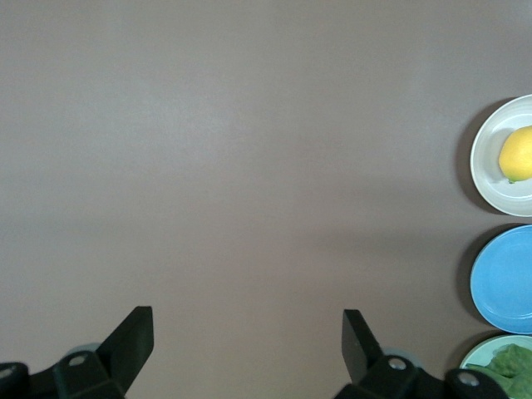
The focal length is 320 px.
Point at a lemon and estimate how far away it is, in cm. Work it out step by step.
Pixel: (517, 154)
Edge pixels: (514, 130), (514, 181)
Size in the image = 181 − 130 = 51 px
Actual size ≈ 8.0 cm
Depth = focal length × actual size ÷ size in the image = 320 × 8.0 ÷ 51 = 50.2 cm
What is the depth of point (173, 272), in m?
0.603
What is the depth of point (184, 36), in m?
0.539
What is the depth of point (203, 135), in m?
0.562
